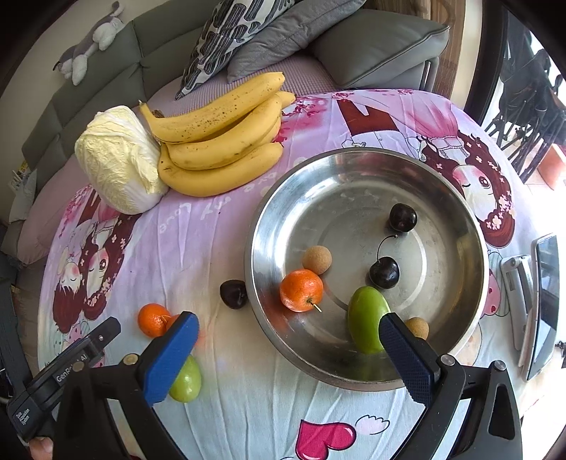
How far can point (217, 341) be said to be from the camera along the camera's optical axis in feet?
0.631

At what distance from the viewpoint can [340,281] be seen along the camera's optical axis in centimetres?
19.8

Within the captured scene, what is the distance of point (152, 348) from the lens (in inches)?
2.77

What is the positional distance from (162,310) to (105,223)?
25.2 centimetres

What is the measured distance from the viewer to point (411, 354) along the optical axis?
7.0 centimetres

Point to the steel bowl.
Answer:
[460, 212]

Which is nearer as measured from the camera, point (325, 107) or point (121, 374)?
point (121, 374)

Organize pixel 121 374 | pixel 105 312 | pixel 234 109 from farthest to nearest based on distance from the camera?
pixel 105 312
pixel 234 109
pixel 121 374

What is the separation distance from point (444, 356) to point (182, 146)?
12.02 inches

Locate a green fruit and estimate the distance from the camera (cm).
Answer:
[188,380], 15.9 cm

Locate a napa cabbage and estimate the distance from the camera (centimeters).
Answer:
(120, 159), 18.0 centimeters

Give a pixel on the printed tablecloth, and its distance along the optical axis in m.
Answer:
[198, 248], 0.240 m

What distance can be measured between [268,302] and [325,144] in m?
0.221

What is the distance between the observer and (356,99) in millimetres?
309

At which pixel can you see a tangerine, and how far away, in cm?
(301, 290), 17.0 cm

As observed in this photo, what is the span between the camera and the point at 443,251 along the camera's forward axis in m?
0.185

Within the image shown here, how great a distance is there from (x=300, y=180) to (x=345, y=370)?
18.5 centimetres

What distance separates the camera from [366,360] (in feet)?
0.526

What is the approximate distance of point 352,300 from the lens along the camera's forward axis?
0.172 metres

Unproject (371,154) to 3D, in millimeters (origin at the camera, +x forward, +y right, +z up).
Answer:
(211, 94, 105)

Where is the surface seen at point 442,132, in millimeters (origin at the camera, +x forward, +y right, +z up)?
(243, 249, 187)

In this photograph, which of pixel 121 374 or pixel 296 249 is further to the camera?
pixel 296 249
